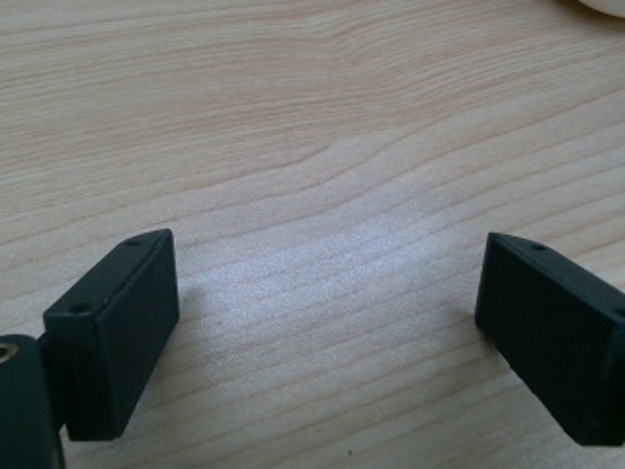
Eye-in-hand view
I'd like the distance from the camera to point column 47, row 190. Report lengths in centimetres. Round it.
Somewhere near 12 centimetres.
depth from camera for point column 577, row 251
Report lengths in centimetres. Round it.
Roughly 12 centimetres.
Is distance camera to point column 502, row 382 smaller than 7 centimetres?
no
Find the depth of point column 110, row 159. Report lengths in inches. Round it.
Roughly 5 inches.
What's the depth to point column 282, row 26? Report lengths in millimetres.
It's 157 millimetres away.
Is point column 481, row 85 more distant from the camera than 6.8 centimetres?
yes
